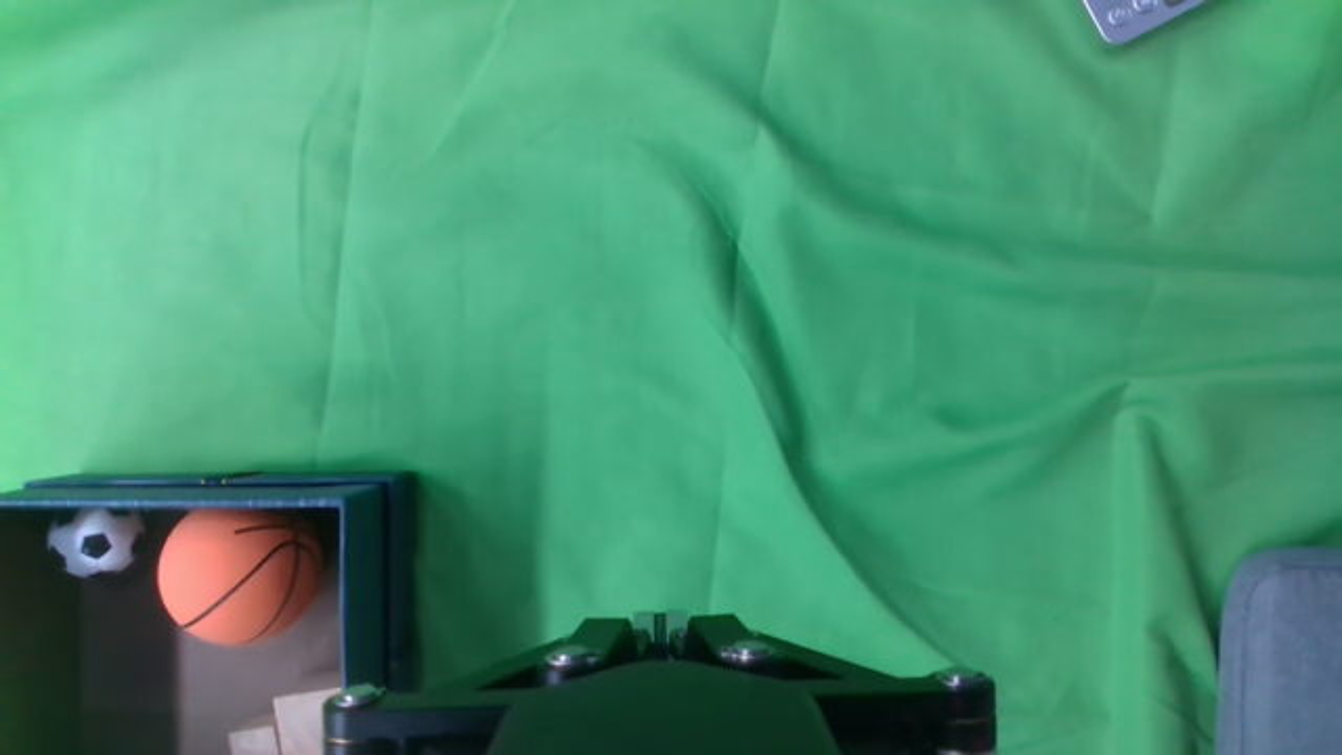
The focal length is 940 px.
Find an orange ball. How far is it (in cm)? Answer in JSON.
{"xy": [240, 575], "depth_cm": 35.4}
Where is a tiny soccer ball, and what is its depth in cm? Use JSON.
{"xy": [93, 544], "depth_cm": 37.8}
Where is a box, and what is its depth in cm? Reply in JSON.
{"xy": [365, 609], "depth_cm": 35.5}
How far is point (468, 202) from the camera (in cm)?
42.6
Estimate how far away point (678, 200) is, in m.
0.426
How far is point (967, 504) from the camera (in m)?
0.424
